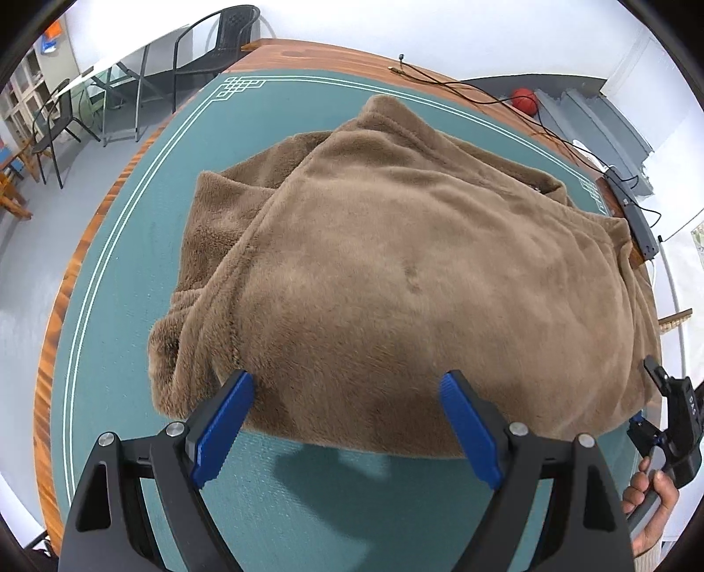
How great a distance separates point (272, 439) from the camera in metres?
0.15

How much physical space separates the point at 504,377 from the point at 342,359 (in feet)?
0.29

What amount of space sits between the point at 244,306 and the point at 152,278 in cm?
12.1

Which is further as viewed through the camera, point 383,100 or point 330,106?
point 330,106

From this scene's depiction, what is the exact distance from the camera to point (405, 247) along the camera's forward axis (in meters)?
0.15

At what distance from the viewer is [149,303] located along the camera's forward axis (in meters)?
0.17

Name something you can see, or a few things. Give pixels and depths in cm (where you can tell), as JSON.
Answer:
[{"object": "red ball", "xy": [523, 99], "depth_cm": 108.6}, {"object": "brown fleece garment", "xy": [396, 263], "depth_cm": 14.1}, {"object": "teal mat", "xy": [131, 263], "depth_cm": 17.8}, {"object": "power strip", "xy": [634, 216]}]

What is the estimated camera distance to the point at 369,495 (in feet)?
0.46

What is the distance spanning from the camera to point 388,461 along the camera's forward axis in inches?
5.81

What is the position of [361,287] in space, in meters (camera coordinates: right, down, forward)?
(0.007, -0.006, 0.129)

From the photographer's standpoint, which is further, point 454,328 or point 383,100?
point 383,100

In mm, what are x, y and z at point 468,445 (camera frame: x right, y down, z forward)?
(43, 51, 79)

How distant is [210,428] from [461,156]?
0.908 ft

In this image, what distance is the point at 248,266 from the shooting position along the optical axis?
0.436 feet

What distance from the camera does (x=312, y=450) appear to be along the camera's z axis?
147 mm

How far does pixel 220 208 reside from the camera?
0.573ft

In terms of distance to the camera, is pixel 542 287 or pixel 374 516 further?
pixel 542 287

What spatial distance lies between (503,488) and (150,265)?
0.833 ft
